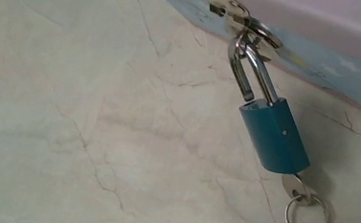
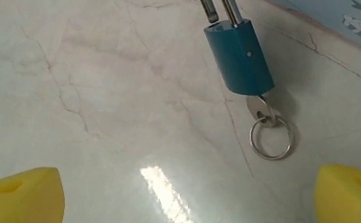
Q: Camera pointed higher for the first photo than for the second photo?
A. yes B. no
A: A
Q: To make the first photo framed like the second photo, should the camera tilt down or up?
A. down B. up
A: A
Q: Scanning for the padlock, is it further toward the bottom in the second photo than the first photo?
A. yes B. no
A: B
